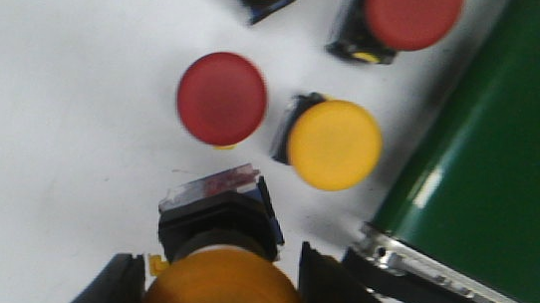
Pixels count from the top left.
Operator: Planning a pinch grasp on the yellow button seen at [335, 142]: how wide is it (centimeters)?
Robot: Around 3.8 centimeters, I'd say.
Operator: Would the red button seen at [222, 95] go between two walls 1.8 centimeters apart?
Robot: no
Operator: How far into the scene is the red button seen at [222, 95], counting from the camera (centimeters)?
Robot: Maybe 20.0 centimeters.
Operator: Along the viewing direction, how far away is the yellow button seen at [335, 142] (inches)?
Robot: It's 8.0 inches away.
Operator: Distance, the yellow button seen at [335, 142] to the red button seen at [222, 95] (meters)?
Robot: About 0.051 meters, straight-line.
